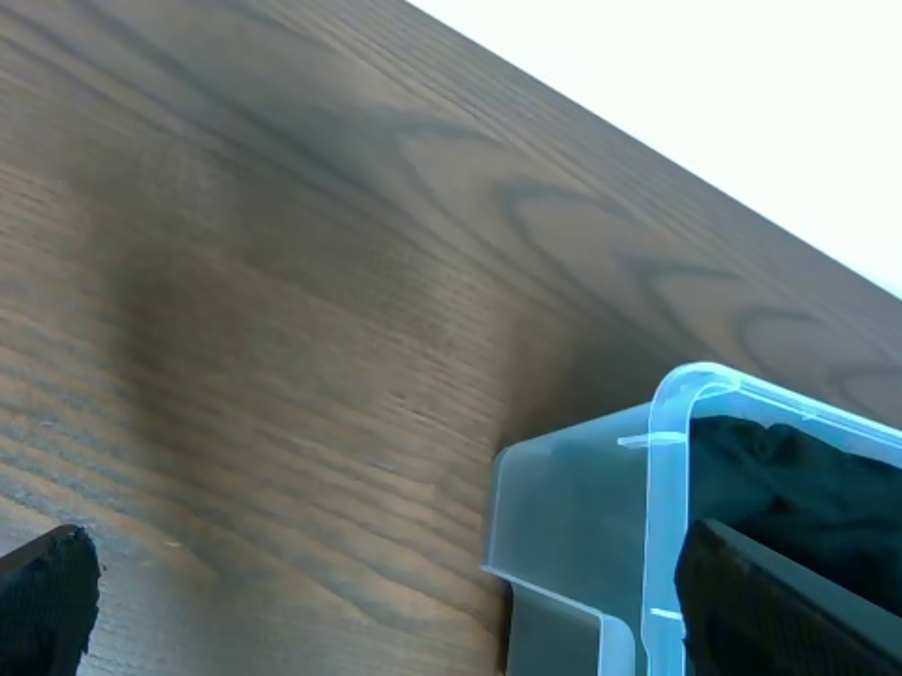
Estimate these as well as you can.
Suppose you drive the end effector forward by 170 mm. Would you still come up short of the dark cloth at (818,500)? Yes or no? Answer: no
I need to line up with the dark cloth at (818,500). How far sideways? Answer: right 186 mm
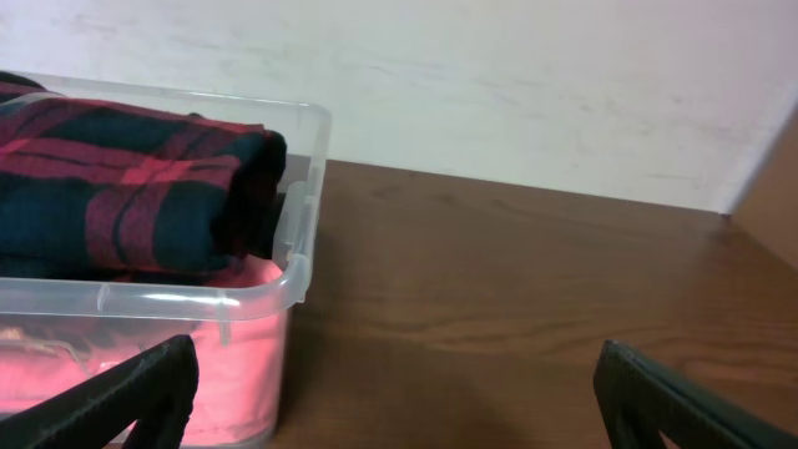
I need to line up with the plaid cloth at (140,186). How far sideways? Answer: left 111 mm
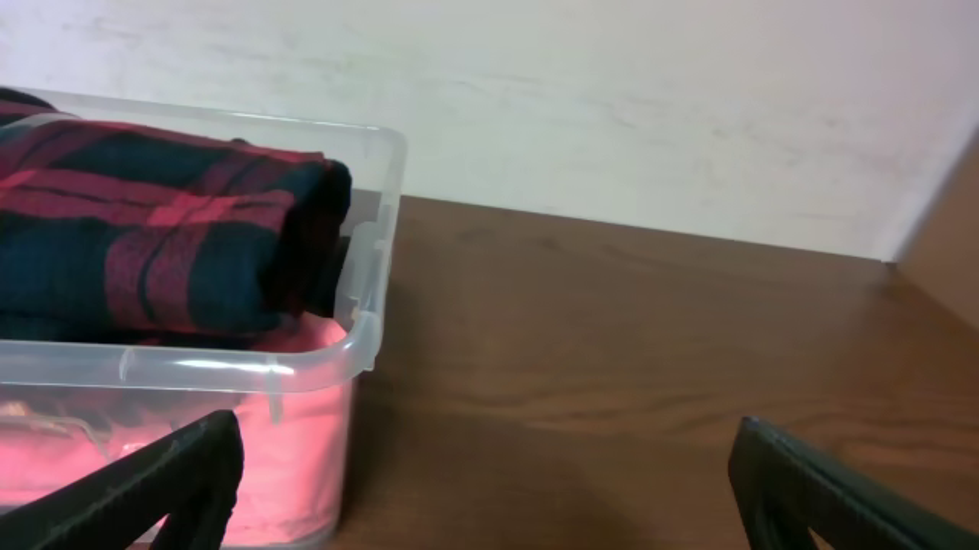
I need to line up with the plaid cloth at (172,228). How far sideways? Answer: left 111 mm
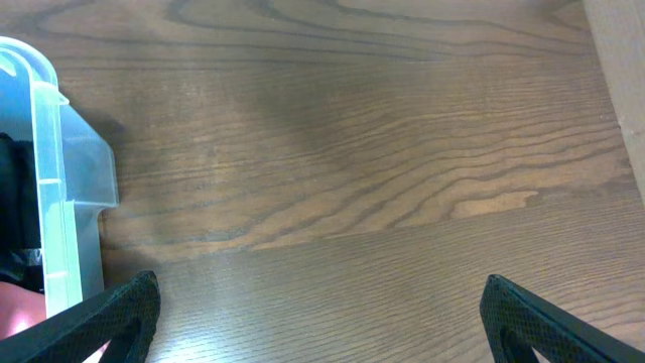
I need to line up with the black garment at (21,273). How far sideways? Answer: left 248 mm
